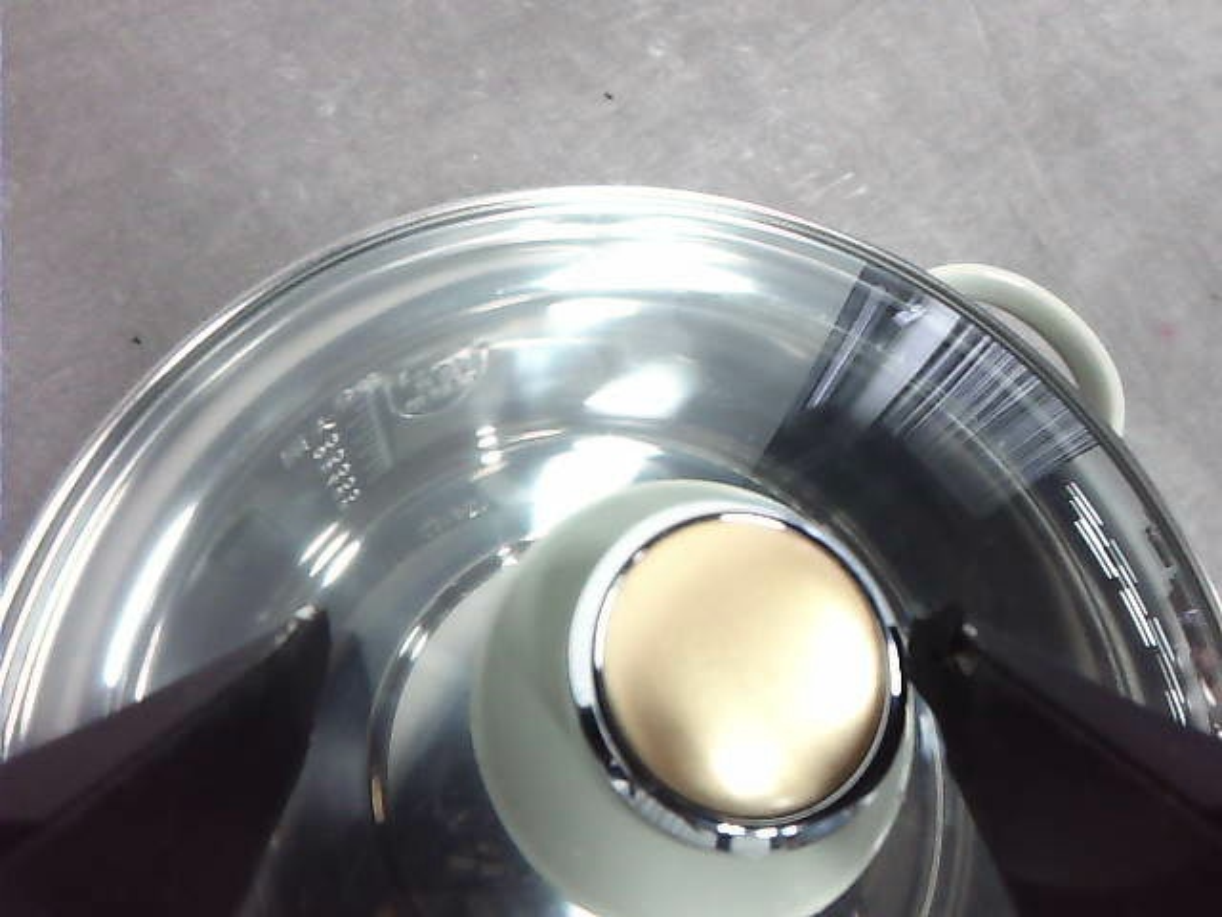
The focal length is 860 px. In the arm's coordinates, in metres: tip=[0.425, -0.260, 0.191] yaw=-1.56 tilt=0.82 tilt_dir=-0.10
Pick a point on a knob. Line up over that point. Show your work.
Knob: at (739, 671)
Going straight down, the gripper lands at: (624, 634)
Gap right in the picture: about 0.013 m
Gap up in the picture: about -0.009 m
Picture right, in the arm's axes = (cos(yaw), sin(yaw)) = (cos(-1.56), sin(-1.56)) = (0.011, -1.000)
Picture up, in the arm's axes = (-sin(yaw), cos(yaw)) = (1.000, 0.011)
Move = gap right * picture right + gap up * picture up = 0.013 * (0.011, -1.000) + (-0.009) * (1.000, 0.011) = (-0.009, -0.013) m
Target = tip + move = (0.425, -0.260) + (-0.009, -0.013) = (0.416, -0.273) m
Distance to move = sqrt((-0.009)^2 + (-0.013)^2) = 0.016 m
Lined up to begin with (within 0.02 m)? 0.016 < 0.02, so yes
